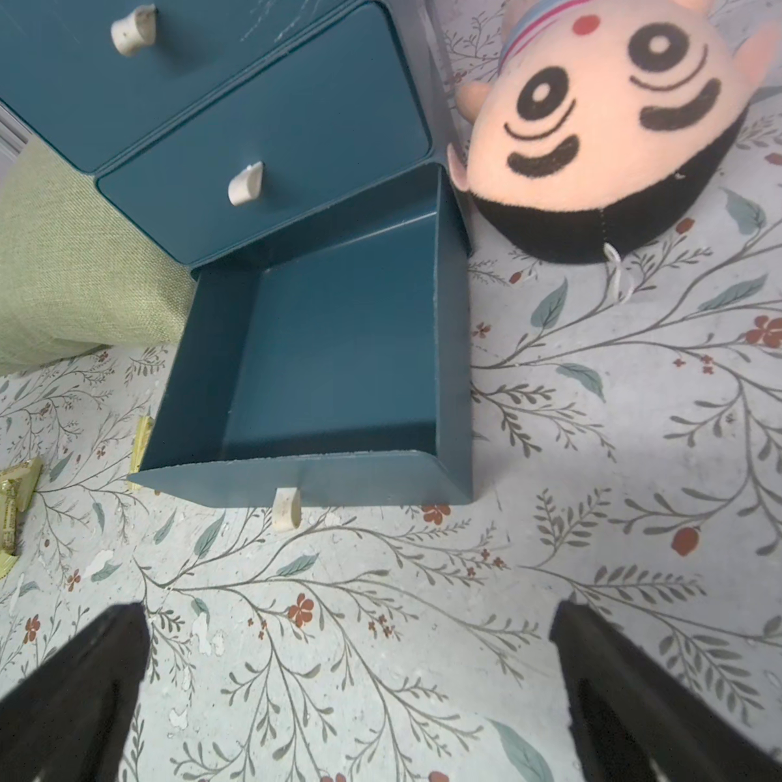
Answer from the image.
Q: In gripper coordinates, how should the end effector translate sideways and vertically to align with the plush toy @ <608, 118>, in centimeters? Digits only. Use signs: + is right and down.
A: +10.6, -9.9
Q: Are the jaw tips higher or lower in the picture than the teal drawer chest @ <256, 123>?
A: lower
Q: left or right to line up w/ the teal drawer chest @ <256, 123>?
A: left
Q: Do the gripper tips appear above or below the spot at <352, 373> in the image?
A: below
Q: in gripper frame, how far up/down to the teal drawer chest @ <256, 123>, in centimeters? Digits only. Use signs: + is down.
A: -9.9
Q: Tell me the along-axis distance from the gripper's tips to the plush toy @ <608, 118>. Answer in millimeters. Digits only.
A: 147
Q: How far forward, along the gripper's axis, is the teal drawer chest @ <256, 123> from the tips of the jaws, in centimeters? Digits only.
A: 18.7
